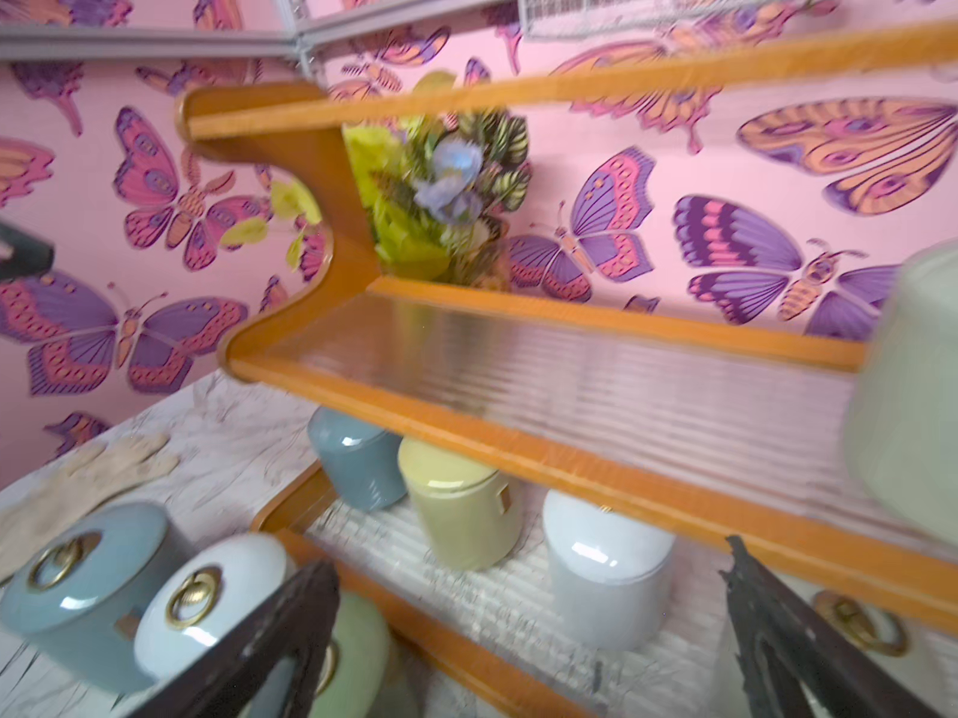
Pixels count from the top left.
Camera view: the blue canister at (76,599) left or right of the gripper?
left
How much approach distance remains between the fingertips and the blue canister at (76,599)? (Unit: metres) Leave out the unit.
0.08
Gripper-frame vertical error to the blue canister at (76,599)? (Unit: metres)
down: 0.13
